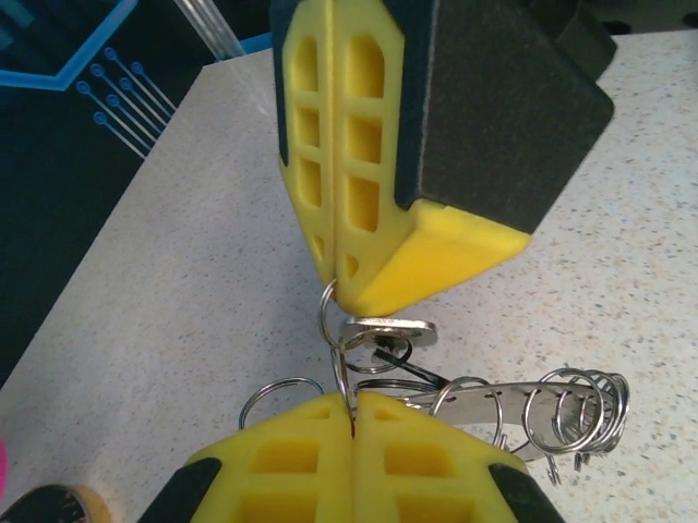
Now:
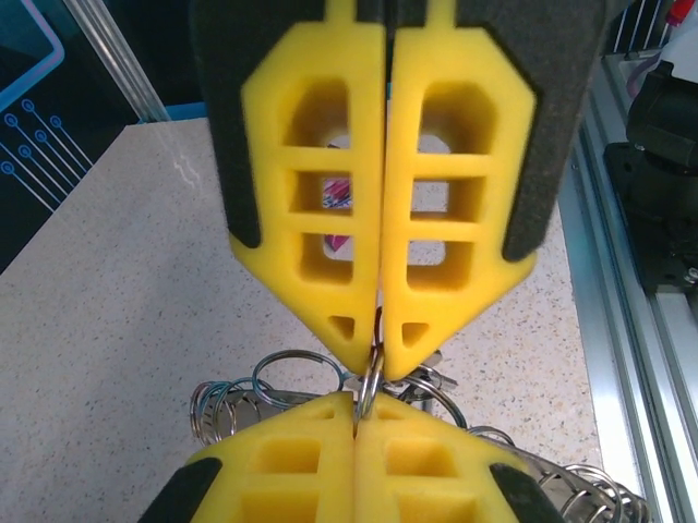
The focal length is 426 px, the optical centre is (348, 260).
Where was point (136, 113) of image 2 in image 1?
[212, 52]
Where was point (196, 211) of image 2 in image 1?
[272, 145]
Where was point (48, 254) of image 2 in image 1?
[142, 199]
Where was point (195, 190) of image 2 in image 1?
[270, 123]
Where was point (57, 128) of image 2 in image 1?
[139, 74]
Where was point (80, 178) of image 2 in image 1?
[165, 123]
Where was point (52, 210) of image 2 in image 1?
[144, 157]
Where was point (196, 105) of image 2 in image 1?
[267, 35]
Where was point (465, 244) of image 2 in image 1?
moved
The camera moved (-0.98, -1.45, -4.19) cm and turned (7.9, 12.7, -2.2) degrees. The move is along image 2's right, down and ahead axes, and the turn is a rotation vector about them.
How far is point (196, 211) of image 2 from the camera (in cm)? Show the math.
In image 1: (272, 145)
Lens distortion: small
Without the rotation = (272, 145) rotated by (-7.9, -12.7, 2.2) degrees = (176, 196)
Disparity in x = 176 - 196 = -20 px
Pixels from centre = 176 - 348 = -172 px
Depth = (focal length * move right - pixels from centre * move ahead) / disparity = (426 * (-0.98) - (-172) * (-4.19)) / (-20) = (-417.48 - 720.68) / (-20) = -1138.16 / (-20) = 56.9 cm
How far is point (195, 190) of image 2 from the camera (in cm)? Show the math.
In image 1: (270, 123)
Lens distortion: small
Without the rotation = (270, 123) rotated by (-7.9, -12.7, 2.2) degrees = (176, 174)
Disparity in x = 176 - 195 = -19 px
Pixels from centre = 176 - 348 = -172 px
Depth = (focal length * move right - pixels from centre * move ahead) / disparity = (426 * (-0.98) - (-172) * (-4.19)) / (-19) = (-417.48 - 720.68) / (-19) = -1138.16 / (-19) = 59.9 cm
